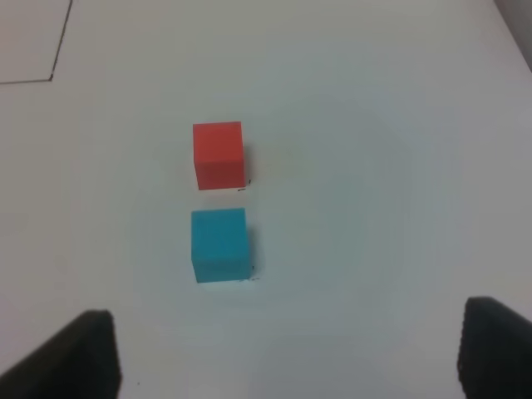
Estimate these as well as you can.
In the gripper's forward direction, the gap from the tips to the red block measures 28.7 centimeters.
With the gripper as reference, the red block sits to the left.
